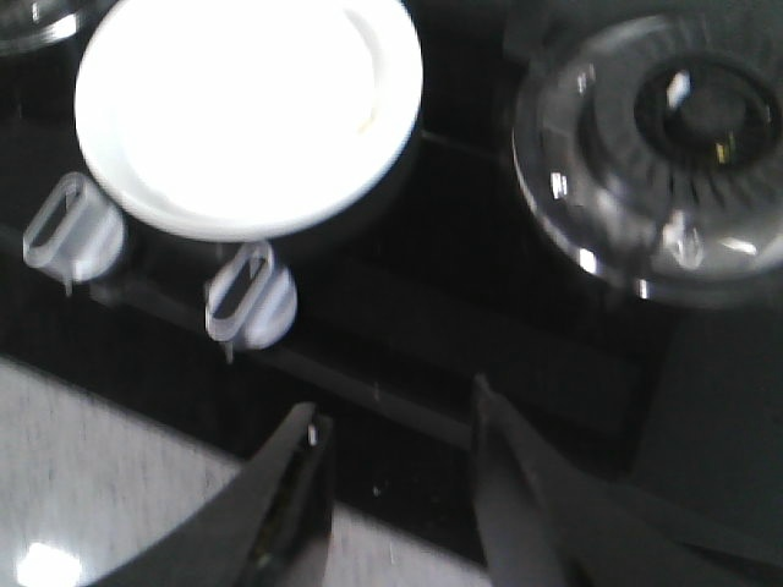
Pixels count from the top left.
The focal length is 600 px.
Forward gap along the gripper's pointing direction between gripper tips and the silver knob at pixel [75, 237]?

approximately 6.9 inches

how much do we shift the wrist sideways to center the fingers on the silver knob at pixel [75, 237]

left: 6.0 inches

